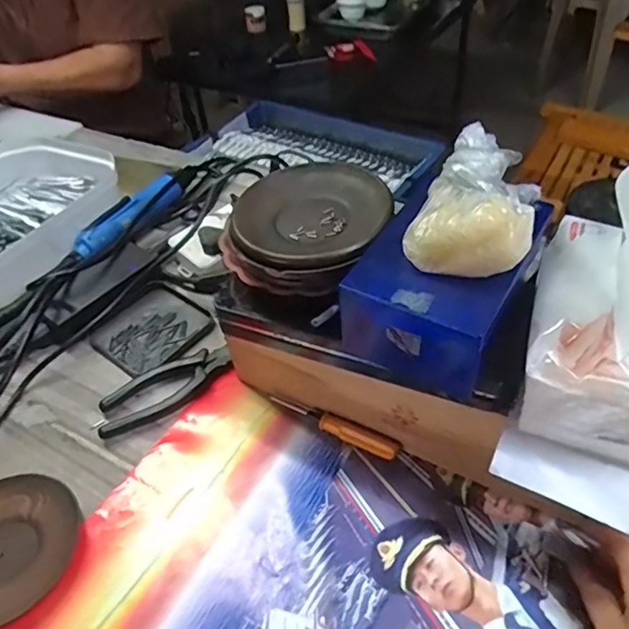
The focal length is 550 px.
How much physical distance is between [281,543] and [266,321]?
16.7 centimetres

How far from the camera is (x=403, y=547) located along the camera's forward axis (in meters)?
0.406

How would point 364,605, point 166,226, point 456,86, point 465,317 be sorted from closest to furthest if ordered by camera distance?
1. point 465,317
2. point 364,605
3. point 166,226
4. point 456,86

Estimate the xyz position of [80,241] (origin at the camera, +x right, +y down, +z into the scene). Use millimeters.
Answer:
(-277, -86, 657)

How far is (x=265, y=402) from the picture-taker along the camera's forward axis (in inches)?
19.91

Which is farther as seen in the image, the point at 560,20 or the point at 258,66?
the point at 560,20

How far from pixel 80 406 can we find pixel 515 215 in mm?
419

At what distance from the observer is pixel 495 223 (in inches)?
11.69

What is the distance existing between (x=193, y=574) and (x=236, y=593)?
3.5 centimetres

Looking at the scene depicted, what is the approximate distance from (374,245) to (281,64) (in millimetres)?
1219

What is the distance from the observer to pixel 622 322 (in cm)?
28.5

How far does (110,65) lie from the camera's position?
1084 millimetres

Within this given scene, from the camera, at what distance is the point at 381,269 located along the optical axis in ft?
1.111

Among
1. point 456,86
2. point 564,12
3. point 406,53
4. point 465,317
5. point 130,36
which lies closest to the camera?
point 465,317

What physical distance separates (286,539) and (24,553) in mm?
202

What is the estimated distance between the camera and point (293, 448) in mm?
471

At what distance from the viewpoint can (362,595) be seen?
385mm

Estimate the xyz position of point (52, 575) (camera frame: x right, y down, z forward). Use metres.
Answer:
(-0.193, 0.192, 0.409)

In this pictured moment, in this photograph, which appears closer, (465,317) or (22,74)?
(465,317)

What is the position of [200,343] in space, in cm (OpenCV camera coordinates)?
(-11.7, 3.0, 56.9)

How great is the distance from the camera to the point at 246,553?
1.346ft

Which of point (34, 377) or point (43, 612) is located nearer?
point (43, 612)

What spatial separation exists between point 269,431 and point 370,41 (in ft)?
4.630
